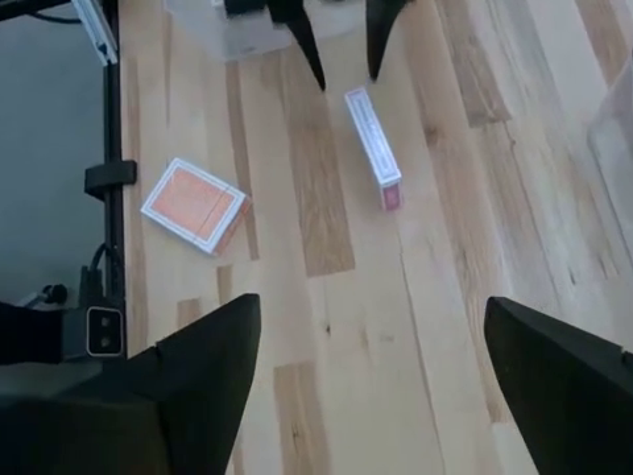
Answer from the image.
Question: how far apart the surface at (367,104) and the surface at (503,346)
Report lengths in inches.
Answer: 11.8 inches or so.

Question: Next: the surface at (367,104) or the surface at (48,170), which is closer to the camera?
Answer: Should be the surface at (367,104).

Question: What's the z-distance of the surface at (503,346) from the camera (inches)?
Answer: Somewhere near 3.7 inches.

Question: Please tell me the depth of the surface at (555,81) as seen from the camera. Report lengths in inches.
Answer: The surface at (555,81) sits about 15.9 inches away.

